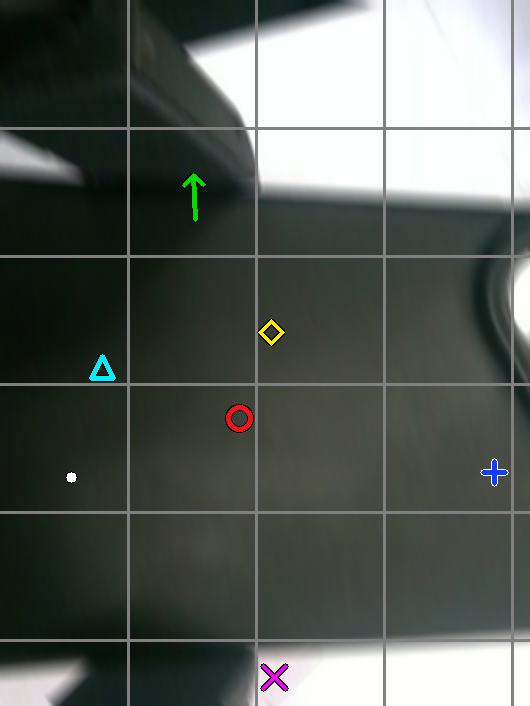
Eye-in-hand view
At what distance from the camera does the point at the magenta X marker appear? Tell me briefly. Around 0.183 m.
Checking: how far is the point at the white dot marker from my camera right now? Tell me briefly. Roughly 0.077 m from the viewpoint.
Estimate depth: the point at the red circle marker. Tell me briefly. Approximately 0.080 m.
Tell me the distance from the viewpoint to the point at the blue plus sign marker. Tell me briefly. It's 0.086 m away.
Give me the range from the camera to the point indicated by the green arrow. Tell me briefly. That's 0.080 m.
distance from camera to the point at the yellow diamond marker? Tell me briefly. About 0.082 m.
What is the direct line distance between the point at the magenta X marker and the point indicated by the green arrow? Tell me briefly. My estimate is 0.165 m.
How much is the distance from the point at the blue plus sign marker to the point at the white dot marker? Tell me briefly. Around 0.061 m, point to point.
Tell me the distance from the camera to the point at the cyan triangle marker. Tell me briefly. The depth is 0.079 m.
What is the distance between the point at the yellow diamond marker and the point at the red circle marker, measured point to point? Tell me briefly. I'd say 0.013 m.
